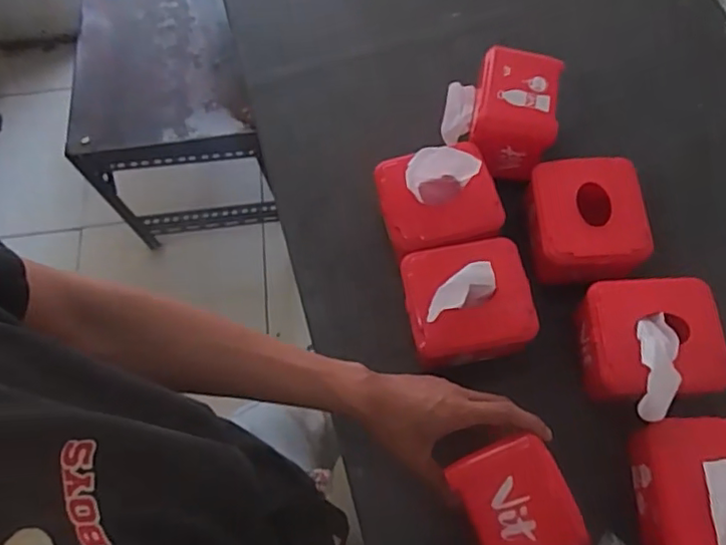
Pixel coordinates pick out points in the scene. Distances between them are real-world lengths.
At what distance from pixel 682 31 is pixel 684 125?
5.56 inches

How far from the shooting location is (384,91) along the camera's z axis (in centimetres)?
84.3

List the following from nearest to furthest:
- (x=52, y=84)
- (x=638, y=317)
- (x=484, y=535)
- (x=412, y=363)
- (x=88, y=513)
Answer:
(x=88, y=513), (x=484, y=535), (x=638, y=317), (x=412, y=363), (x=52, y=84)

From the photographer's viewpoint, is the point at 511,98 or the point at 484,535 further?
the point at 511,98

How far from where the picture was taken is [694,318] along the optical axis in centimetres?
60.0

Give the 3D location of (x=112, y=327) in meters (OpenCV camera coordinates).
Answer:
(-0.181, 0.040, 0.452)

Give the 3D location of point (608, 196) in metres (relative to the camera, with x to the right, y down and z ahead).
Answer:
(0.266, -0.083, 0.650)

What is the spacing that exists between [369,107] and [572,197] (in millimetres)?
324

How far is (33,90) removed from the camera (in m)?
1.787

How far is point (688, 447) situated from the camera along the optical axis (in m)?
0.556

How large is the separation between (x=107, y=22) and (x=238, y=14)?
25.30 inches

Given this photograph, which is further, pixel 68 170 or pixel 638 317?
pixel 68 170

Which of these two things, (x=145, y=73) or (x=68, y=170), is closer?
(x=145, y=73)

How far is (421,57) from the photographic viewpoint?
2.764ft

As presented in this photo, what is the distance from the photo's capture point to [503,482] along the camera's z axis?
526mm

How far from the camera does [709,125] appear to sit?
2.547ft

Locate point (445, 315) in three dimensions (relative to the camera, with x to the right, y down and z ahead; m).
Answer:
(0.085, 0.044, 0.625)

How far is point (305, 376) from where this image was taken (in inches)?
20.40

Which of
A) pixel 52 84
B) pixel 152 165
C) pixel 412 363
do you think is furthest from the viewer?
pixel 52 84

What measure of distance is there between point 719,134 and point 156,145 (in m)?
0.999

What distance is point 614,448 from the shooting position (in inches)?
25.24

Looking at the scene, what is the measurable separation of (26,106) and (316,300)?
4.904ft

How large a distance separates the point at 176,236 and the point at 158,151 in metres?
0.344
